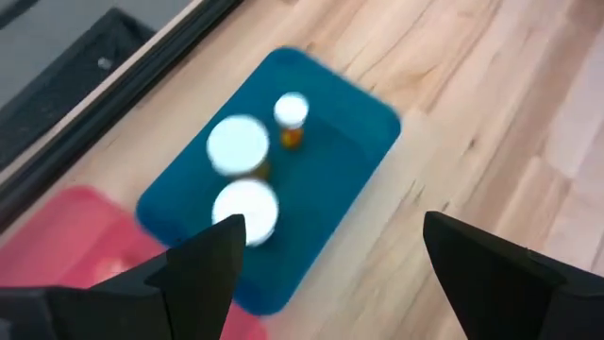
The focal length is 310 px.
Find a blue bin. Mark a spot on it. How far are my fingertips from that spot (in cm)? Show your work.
Where the fingertips would meet: pixel (333, 227), depth ≈ 11.0 cm
Blue bin: pixel (341, 161), depth ≈ 30.3 cm
Forward = object depth - fingertip depth = 30.3 - 11.0 = 19.3 cm
Right of the fingertips ≈ 2.6 cm
Down from the fingertips ≈ -3.0 cm
Straight-line distance = √(forward² + right² + down²) = √(19.3² + 2.6² + (-3.0)²) = 19.7 cm
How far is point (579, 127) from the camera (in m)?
0.329
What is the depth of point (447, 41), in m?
0.357
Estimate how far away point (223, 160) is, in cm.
22.8
